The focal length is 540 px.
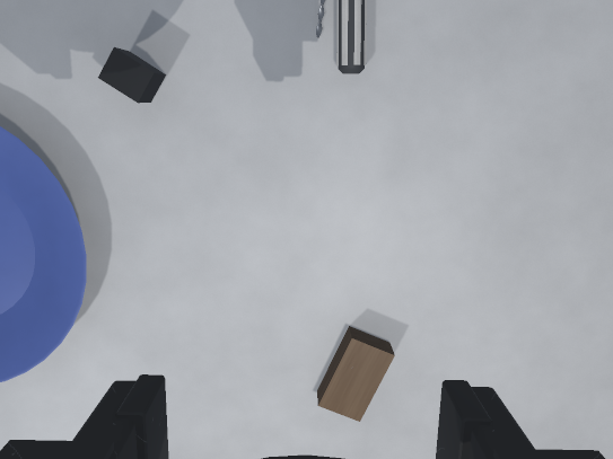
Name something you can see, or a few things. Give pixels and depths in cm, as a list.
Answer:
- plate [0, 254]: 39.6 cm
- block [355, 373]: 40.5 cm

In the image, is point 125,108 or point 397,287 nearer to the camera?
point 125,108

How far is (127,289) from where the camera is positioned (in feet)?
1.34

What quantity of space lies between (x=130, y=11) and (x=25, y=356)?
0.26m

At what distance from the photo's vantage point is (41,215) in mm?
385

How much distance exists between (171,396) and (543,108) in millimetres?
356

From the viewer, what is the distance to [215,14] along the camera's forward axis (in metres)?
0.36

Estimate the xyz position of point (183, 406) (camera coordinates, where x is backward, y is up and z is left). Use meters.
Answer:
(-0.434, -0.144, 0.100)

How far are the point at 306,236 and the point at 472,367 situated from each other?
0.563 ft

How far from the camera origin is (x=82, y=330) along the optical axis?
416 millimetres

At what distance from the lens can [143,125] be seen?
0.38 metres

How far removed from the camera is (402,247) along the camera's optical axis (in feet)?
1.33

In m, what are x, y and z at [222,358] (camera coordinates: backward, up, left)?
(-0.424, -0.102, 0.066)

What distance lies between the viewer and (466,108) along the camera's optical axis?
1.254ft

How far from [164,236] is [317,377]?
0.16 metres

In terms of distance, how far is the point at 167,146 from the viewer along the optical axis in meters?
0.38

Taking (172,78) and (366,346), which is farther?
(366,346)
